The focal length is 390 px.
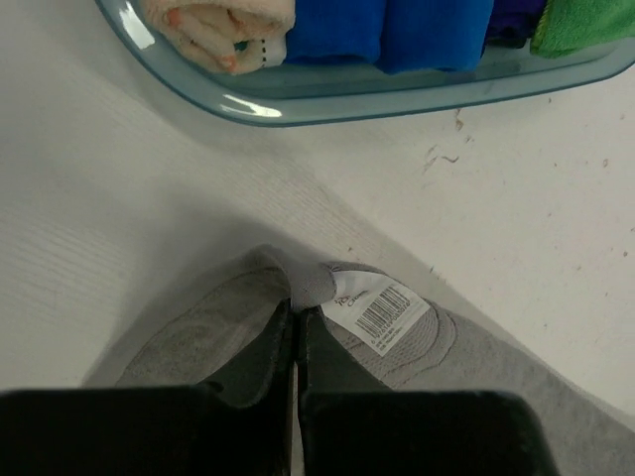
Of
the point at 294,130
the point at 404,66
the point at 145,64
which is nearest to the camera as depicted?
the point at 145,64

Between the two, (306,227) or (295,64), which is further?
(306,227)

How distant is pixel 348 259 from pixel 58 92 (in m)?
0.207

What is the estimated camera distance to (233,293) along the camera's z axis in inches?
10.15

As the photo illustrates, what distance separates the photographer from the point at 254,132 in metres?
0.251

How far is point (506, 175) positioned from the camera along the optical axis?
33.2 cm

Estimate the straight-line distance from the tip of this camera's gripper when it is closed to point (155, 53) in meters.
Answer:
0.119

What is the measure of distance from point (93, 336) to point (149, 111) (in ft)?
0.467

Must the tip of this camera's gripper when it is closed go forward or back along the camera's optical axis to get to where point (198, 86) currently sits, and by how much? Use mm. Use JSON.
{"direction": "forward", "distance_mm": 21}

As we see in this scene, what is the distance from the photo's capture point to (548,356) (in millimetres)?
393

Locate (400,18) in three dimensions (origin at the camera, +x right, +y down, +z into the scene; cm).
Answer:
(3.8, -11.2, 19.2)

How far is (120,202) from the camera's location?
231 millimetres

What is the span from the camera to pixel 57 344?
9.12 inches

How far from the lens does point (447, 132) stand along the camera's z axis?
303 mm

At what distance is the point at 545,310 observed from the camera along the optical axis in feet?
1.244

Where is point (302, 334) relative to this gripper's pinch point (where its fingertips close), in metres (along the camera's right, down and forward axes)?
(0.002, 0.002, -0.040)

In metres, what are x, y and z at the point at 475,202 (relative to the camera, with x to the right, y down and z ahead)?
(0.128, -0.032, 0.325)

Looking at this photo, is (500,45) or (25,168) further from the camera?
(500,45)

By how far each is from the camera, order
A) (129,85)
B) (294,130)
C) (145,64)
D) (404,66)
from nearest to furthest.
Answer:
(145,64)
(404,66)
(129,85)
(294,130)

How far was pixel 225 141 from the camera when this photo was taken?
0.246 meters

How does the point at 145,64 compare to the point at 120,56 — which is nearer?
the point at 145,64

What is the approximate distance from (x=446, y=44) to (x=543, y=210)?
0.737 ft

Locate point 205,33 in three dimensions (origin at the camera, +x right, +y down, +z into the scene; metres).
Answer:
(-0.054, -0.095, 0.176)

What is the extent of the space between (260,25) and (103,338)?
0.205m

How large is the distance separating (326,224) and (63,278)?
0.169m

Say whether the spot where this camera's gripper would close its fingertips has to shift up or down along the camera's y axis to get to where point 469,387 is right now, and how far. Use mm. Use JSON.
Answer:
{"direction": "down", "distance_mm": 102}

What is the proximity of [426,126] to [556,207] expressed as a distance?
164mm
